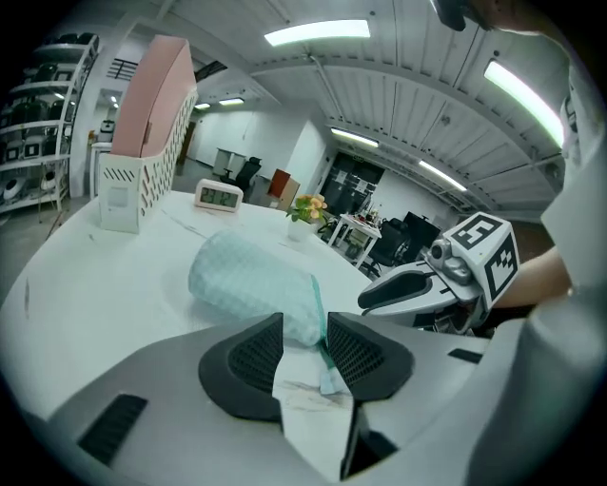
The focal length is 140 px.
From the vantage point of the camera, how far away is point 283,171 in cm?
311.3

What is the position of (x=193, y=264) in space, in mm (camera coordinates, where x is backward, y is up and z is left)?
(-118, -21, 106)

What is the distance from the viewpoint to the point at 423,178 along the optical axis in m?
3.383

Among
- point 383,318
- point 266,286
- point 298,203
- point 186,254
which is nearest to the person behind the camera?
point 383,318

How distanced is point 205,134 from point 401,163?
619.3cm

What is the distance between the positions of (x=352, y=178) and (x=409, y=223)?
7.683 feet

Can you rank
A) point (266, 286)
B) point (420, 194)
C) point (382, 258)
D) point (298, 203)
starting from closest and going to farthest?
point (266, 286) < point (298, 203) < point (382, 258) < point (420, 194)

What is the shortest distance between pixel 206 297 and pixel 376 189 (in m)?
5.187

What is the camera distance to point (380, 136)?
9.006 ft

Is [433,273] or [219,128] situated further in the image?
[219,128]

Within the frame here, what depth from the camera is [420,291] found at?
0.129 m

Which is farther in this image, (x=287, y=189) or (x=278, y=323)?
(x=287, y=189)

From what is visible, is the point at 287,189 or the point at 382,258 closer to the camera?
the point at 382,258

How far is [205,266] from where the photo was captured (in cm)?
12.1

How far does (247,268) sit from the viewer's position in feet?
0.542

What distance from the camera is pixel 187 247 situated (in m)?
0.208

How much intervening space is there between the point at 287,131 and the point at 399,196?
12.600ft

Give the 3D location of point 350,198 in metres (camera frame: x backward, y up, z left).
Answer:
(-4.636, 1.529, -1.604)

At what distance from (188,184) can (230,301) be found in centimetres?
366.5

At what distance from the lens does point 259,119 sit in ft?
9.954

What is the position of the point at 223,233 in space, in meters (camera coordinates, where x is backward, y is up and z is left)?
(-0.155, 0.011, 0.094)

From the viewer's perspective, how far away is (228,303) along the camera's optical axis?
121 mm

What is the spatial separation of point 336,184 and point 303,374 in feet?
17.088
